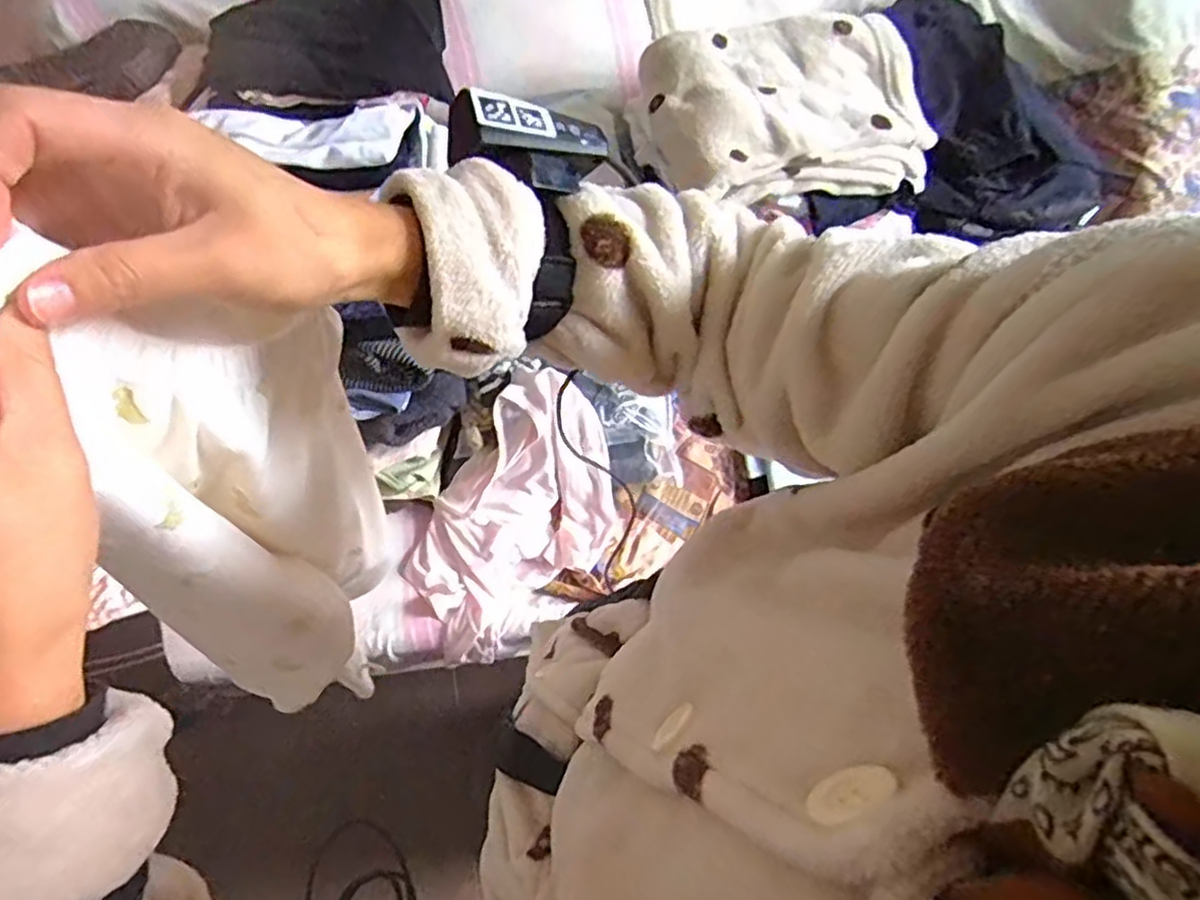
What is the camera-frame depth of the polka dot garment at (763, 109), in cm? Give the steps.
Edge pixels: (628, 134), (919, 100)
True size across the view ≈ 37.4 cm
Size in pixels = √((919 − 628)² + (134 − 100)²) = 293 px
Focal length ≈ 700 px
Distance from the camera = focal length × true size / size in pixels = 700 × 37.4 / 293 = 89.4 cm
